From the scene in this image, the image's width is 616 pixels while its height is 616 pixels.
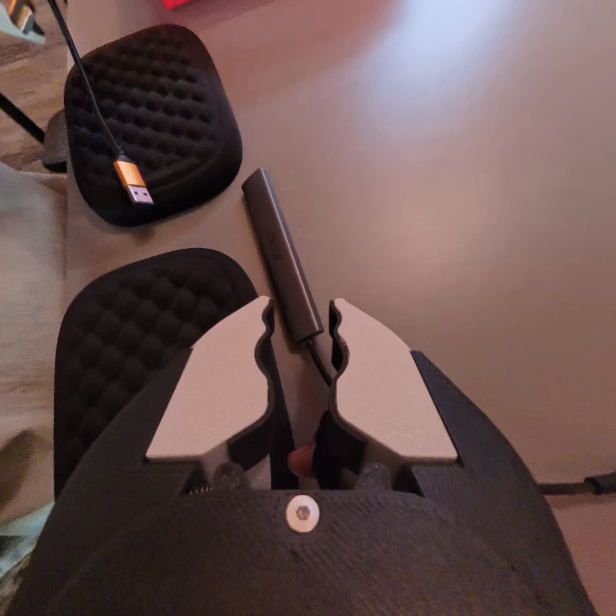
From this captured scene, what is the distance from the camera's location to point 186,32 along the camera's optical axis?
0.241m

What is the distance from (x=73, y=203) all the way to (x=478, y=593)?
30.3 cm

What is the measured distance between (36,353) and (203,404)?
0.640 ft

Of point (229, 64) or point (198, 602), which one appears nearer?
point (198, 602)

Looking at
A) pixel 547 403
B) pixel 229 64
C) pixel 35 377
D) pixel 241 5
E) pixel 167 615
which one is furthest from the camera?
pixel 241 5

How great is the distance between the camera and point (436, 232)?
18.4 centimetres

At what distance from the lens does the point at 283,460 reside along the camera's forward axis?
0.139 m

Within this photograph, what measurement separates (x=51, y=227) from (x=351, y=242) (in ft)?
0.765

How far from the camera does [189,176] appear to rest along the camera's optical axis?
19.7cm

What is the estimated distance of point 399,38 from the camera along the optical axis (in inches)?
9.48

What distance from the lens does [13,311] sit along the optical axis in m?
0.187

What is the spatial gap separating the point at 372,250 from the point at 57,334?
0.226 metres

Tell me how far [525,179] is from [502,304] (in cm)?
8.9

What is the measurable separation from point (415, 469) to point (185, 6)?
42.0 cm

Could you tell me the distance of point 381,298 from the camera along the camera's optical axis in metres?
0.174

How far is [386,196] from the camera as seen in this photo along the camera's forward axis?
0.196m

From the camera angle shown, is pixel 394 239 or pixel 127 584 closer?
pixel 127 584

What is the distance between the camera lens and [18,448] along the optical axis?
0.572ft

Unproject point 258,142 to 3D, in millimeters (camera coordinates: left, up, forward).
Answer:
(38, 127, 222)

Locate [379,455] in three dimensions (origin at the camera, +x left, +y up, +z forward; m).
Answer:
(-0.017, -0.034, 0.064)

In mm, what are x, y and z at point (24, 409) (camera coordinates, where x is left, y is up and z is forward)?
(186, -67, 181)

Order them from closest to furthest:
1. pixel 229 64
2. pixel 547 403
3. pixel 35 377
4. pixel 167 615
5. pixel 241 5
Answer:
pixel 167 615 → pixel 547 403 → pixel 35 377 → pixel 229 64 → pixel 241 5

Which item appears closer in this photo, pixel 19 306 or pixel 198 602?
pixel 198 602
